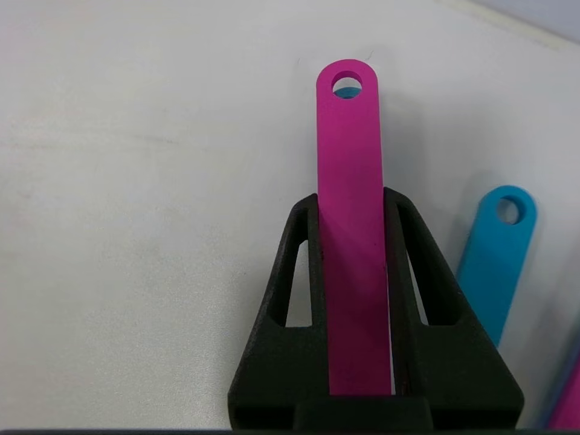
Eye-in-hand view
[request] Which object has the greater depth, the spot at (183, 191) or the spot at (380, 334)?
[reply] The spot at (183, 191)
[request] How far does the camera sit from the spot at (256, 356) (m)?
[reply] About 0.080 meters
[request] Looking at this photo, what's the depth of the blue bar at (495, 260) (m)?
[reply] About 0.121 meters
